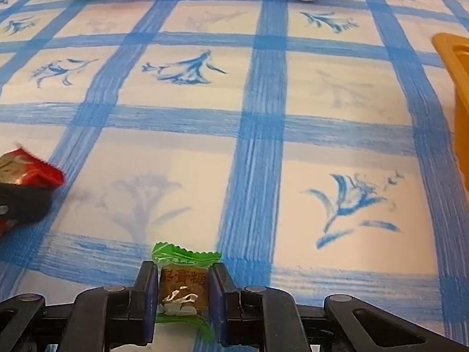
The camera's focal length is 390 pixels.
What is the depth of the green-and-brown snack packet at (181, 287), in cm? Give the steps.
Physical size ≈ 2.7 cm
Endpoints: (178, 322), (186, 249)
Size in pixels = √((186 - 178)² + (322 - 249)²) = 73 px
Distance = focal length × physical size / size in pixels = 390 × 2.7 / 73 = 14.4 cm
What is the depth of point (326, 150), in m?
0.22
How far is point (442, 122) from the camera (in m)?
0.22
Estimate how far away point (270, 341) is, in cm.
6.9
